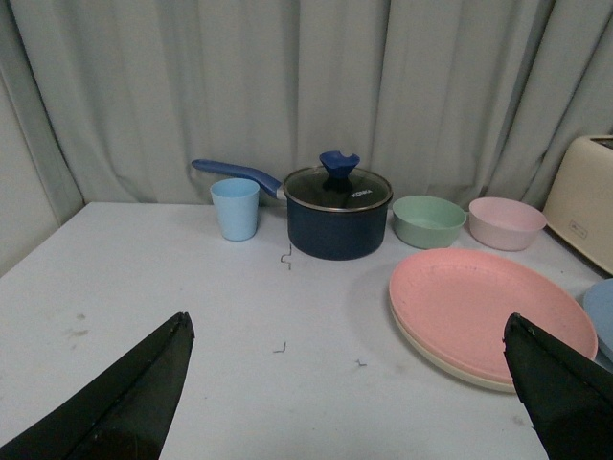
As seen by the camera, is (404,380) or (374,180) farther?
(374,180)

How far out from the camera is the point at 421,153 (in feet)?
2.109

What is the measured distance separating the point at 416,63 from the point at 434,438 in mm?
485

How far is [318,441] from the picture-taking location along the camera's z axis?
0.335 meters

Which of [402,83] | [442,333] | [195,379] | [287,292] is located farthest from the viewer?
[402,83]

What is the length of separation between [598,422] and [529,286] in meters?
0.487

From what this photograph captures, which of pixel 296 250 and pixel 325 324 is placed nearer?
pixel 325 324

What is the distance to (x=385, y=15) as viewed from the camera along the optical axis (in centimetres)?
52.8

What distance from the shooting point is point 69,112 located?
1.996 feet

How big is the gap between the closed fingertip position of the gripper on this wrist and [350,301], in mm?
403

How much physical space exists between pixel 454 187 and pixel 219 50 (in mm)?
457

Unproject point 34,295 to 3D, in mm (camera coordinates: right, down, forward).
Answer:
(-360, 79, 502)

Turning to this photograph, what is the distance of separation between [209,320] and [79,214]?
40.2cm

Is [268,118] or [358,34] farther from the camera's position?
[268,118]

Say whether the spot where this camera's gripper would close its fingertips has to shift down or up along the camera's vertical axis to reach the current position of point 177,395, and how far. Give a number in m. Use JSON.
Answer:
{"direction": "down", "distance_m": 0.017}

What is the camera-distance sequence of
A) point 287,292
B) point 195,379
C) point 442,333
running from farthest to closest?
point 287,292, point 442,333, point 195,379

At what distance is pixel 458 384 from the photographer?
387 mm

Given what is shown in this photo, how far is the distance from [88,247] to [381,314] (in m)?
0.462

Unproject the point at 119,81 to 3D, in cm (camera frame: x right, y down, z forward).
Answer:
(-28.9, -23.7, 58.5)

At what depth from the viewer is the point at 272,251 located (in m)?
0.598

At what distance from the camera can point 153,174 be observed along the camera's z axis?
676 mm

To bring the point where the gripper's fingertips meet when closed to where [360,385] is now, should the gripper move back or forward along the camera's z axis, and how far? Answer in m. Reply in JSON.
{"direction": "forward", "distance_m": 0.283}

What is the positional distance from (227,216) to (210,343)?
0.726 ft

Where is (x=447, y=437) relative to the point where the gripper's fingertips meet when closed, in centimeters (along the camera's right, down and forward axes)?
(11.8, 15.9, 23.8)

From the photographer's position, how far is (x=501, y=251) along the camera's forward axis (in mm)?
613

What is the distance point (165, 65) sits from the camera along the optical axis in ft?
1.848

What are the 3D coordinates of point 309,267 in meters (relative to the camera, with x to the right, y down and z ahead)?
(0.005, 0.047, 0.564)
